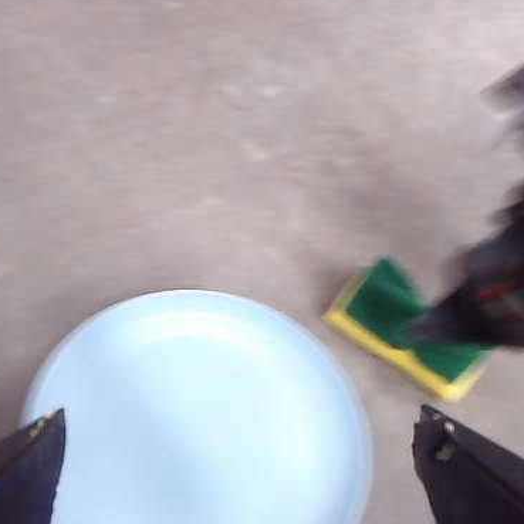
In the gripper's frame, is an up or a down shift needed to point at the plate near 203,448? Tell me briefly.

You'd move down.

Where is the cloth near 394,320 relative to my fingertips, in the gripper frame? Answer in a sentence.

You'd move 10.8 cm to the right, 10.2 cm down and 30.7 cm forward.

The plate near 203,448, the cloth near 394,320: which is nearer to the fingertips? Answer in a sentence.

Out of the plate near 203,448 and the cloth near 394,320, the TCP is closer to the plate.

